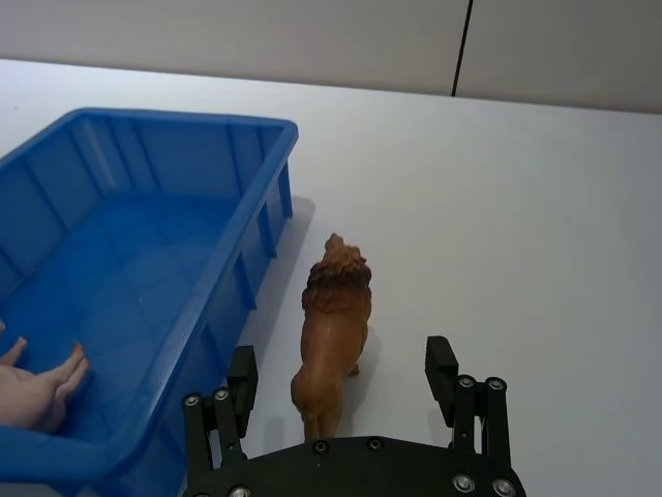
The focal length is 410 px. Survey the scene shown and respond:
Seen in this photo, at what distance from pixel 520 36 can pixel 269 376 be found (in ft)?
1.412

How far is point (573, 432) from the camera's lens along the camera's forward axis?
0.656ft

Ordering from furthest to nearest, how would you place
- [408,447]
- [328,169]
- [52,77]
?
[52,77], [328,169], [408,447]

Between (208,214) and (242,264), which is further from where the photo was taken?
(208,214)

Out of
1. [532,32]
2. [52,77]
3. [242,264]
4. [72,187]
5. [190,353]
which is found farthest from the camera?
[52,77]

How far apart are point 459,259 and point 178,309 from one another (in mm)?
192

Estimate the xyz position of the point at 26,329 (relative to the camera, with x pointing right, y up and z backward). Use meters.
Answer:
(-0.183, -0.049, -0.243)

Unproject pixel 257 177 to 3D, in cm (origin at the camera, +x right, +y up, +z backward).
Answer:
(-4.3, 4.2, -24.0)

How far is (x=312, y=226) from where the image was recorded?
1.034 feet

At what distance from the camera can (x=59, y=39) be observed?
554mm

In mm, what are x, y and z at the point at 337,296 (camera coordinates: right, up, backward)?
(4, -22, -187)

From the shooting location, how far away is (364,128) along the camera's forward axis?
0.428 metres

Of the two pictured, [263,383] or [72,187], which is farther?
[72,187]

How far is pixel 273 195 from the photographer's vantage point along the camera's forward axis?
0.274 meters

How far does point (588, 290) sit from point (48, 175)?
1.224 ft

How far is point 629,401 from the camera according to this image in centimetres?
21.0

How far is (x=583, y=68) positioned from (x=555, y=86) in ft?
0.097

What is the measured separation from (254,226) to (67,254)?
15.1 cm

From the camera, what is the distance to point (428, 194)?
1.127 ft

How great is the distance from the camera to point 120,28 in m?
0.525

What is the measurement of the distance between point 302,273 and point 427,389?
11.1 cm

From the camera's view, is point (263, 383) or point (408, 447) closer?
point (408, 447)

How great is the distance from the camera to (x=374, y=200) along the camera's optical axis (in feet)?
1.111
